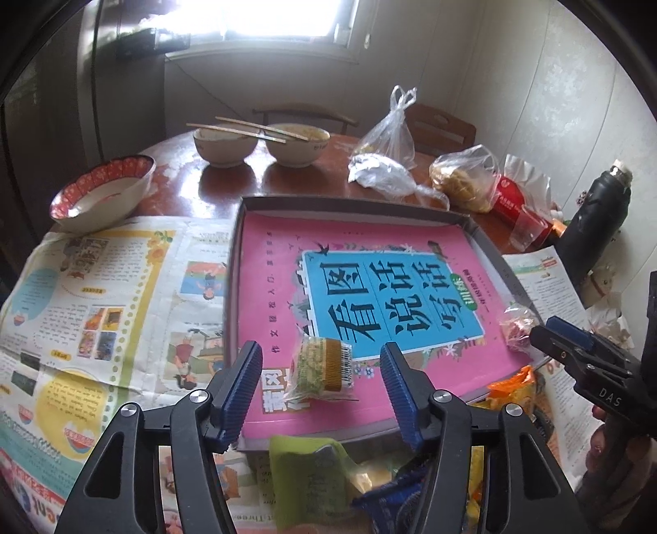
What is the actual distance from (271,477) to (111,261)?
0.256 metres

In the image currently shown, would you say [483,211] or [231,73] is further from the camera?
[231,73]

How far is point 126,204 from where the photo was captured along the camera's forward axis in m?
0.226

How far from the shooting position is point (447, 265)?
0.894ft

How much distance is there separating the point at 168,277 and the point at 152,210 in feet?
0.452

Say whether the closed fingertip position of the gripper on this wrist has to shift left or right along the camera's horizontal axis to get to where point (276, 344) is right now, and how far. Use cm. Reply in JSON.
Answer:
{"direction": "left", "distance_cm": 3.4}

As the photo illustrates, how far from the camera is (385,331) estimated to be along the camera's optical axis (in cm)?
19.9

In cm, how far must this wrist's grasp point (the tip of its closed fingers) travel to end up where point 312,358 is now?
1.8

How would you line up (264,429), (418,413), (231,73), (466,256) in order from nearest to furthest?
(418,413), (264,429), (466,256), (231,73)

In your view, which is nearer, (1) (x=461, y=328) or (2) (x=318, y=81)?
(1) (x=461, y=328)

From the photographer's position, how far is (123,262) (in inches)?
8.04

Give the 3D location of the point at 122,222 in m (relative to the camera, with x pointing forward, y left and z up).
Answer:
(0.238, 0.253, 0.074)

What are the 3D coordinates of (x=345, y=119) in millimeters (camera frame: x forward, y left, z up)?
(1008, -100, 755)

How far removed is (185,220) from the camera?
262mm

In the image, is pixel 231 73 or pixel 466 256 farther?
pixel 231 73

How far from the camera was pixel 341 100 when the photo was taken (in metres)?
1.014

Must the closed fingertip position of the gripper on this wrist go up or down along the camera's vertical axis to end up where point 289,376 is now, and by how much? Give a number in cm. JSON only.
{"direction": "down", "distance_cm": 2.9}

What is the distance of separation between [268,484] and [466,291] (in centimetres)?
26.1

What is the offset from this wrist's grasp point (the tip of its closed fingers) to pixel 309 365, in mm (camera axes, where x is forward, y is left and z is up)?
(11, 8, -14)

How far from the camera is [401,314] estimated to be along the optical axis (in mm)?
213

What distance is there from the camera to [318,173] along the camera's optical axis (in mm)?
405

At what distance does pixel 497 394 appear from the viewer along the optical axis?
123 millimetres

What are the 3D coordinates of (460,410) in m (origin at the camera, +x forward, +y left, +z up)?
(0.066, -0.045, -0.042)

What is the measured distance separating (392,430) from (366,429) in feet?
0.089

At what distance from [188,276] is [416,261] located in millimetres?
234

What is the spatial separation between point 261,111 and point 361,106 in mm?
498

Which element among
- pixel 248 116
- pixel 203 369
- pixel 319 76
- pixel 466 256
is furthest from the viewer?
pixel 248 116
